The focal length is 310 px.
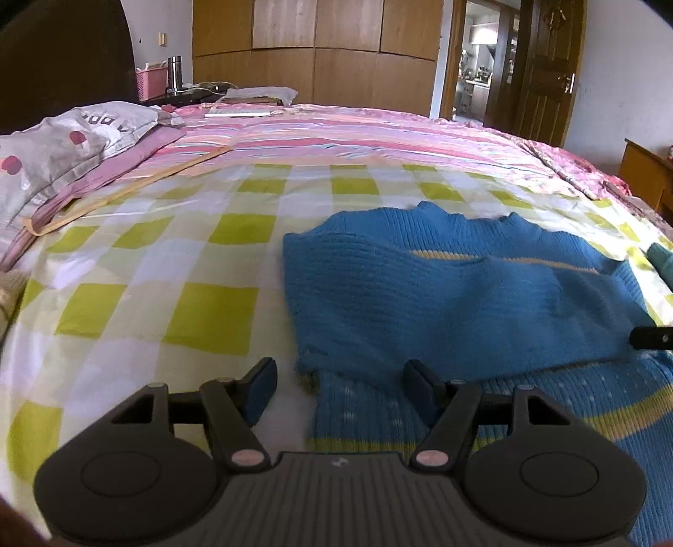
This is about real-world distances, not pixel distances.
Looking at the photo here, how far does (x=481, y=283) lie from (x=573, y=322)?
0.080 m

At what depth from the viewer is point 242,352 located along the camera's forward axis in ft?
0.553

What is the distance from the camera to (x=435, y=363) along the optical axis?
0.158m

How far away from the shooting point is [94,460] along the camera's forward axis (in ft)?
0.154

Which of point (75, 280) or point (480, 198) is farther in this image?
point (480, 198)

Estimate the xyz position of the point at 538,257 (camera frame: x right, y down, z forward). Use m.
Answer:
(0.191, -0.035, 0.255)

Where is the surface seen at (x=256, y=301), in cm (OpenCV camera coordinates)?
(-5.3, 0.4, 20.0)

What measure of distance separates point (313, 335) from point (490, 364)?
0.099m

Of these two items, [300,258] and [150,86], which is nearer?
[300,258]

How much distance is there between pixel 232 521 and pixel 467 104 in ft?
17.569

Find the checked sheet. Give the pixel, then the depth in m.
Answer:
[168, 269], 0.219 m

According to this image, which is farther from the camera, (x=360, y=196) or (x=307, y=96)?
(x=307, y=96)

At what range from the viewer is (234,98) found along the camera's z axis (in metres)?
1.033

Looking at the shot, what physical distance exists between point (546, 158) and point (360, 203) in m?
0.754

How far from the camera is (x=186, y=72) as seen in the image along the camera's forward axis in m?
1.491

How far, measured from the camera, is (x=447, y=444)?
6.4cm

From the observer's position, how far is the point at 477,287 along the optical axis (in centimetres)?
19.3

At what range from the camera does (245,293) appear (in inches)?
8.09
